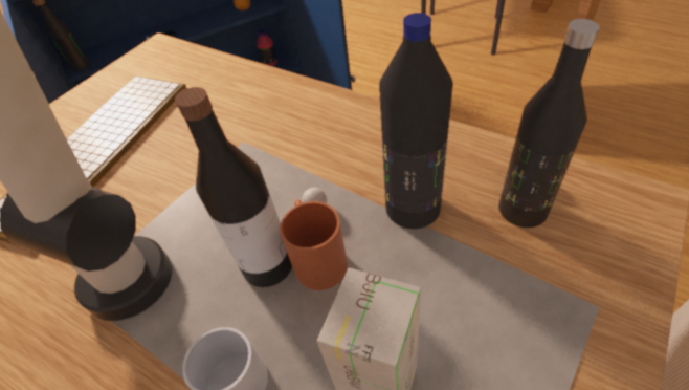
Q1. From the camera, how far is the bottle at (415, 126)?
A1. 51.5 cm

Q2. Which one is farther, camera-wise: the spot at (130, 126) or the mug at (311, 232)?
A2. The spot at (130, 126)

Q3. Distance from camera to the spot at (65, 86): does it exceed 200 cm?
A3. Nope

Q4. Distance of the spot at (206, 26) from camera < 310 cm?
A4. Yep

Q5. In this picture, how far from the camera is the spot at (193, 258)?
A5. 67.7 cm

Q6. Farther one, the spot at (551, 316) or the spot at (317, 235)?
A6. The spot at (317, 235)

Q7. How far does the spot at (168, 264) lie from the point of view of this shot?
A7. 65.1 cm

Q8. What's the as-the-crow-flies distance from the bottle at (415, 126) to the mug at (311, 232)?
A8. 22.2 cm

